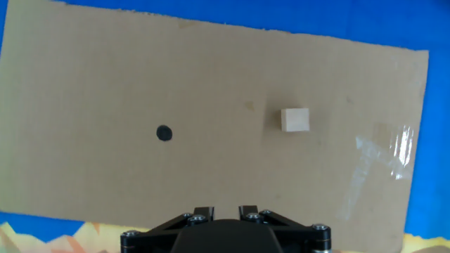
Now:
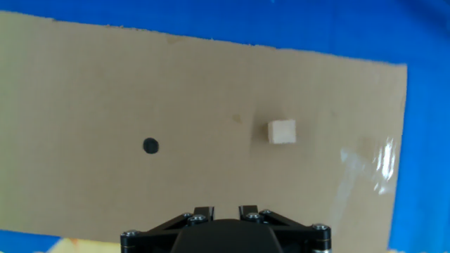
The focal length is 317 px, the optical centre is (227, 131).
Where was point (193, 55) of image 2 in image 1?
[213, 40]
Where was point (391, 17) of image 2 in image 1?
out of view
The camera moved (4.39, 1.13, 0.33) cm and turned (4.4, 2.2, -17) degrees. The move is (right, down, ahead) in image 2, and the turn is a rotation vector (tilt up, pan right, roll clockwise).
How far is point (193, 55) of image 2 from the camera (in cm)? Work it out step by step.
In image 1: (213, 40)
Lens distortion: small
Corrected for the turn = (213, 40) rotated by (-4.4, -2.2, 17) degrees = (225, 64)
Parallax in x = 225 - 193 = 32 px
Pixels from centre = 225 - 227 = -2 px
Depth = (focal length × move right - pixels from centre × move ahead) / parallax = (317 × 4.39 - (-2) × 0.33) / 32 = (1391.63 - (-0.66)) / 32 = 1392.29 / 32 = 43.5 cm
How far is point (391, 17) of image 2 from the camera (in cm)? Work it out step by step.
In image 1: out of view, so can't triangulate
Estimated depth ≈ 45.5 cm
